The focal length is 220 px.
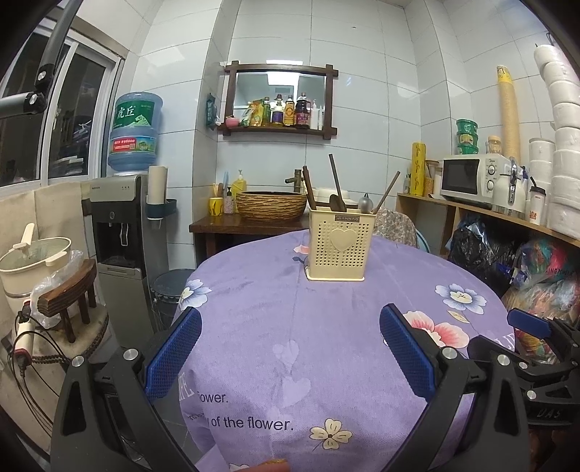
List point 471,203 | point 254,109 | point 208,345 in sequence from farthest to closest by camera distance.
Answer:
1. point 254,109
2. point 471,203
3. point 208,345

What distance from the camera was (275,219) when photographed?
1.080 meters

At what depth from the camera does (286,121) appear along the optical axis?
4.081 feet

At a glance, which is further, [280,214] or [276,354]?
[280,214]

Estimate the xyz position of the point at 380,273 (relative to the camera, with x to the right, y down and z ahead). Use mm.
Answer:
(228, 75, 531)

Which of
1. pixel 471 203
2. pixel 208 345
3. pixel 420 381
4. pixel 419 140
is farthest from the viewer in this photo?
pixel 419 140

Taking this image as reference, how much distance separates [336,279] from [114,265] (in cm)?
99.7

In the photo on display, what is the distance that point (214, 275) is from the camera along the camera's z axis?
1.545ft

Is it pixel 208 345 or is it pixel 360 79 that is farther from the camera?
pixel 360 79

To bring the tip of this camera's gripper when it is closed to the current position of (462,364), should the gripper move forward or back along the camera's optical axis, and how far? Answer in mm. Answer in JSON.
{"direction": "back", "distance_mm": 80}

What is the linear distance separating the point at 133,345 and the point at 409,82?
2615mm

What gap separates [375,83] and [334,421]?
5.977 ft

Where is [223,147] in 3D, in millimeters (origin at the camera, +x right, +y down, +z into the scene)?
(-448, -645, 1344)

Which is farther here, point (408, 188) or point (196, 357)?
point (408, 188)

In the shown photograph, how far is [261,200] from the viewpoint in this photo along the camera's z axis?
40.57 inches

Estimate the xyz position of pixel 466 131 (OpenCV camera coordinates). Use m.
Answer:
(1.000, -0.638, 0.846)

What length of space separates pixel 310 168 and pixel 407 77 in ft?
3.828

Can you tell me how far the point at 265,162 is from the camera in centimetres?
138.7

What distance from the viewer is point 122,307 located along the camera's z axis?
862 mm

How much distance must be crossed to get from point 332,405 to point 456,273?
560 mm

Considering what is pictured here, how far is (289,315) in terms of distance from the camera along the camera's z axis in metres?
0.351

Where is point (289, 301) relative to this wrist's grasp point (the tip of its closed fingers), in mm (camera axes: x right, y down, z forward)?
(-2, 70, 263)

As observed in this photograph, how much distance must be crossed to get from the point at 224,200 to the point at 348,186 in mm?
821

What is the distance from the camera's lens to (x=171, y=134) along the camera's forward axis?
3.051 ft

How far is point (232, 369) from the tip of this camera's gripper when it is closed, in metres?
0.167

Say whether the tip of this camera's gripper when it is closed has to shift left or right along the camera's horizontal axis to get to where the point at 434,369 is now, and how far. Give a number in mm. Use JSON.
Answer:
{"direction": "right", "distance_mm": 49}

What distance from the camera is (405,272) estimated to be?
0.539 meters
